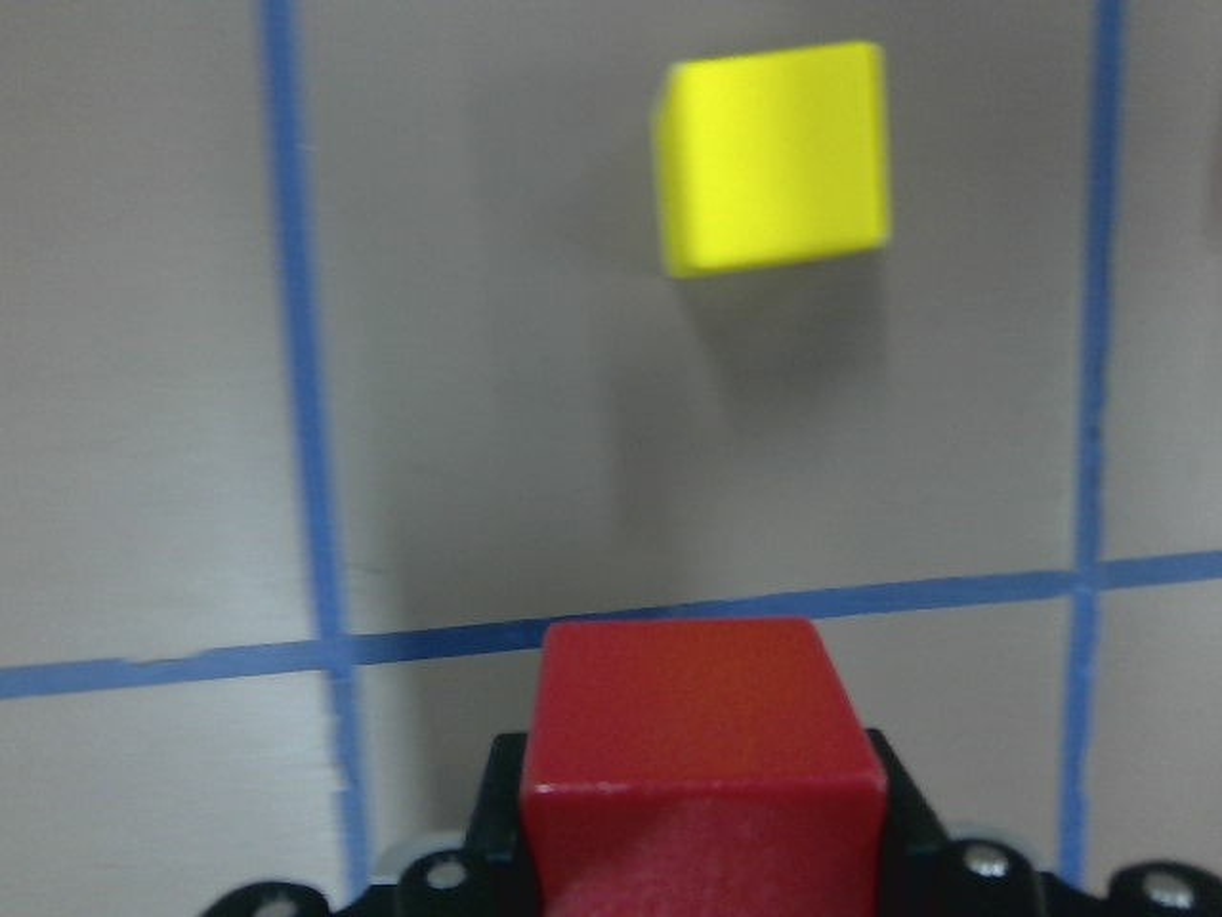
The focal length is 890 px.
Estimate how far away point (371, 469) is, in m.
0.270
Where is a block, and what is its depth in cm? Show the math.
Pixel: (770, 142)
Edges: (762, 54), (784, 263)
Span in pixels = √((784 - 762)² + (263 - 54)²) = 210 px
Real span ≈ 5.0 cm
Distance = focal length · real span / span in pixels = 890 · 5.0 / 210 = 21.2 cm
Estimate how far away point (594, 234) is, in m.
0.264
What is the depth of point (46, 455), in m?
0.263
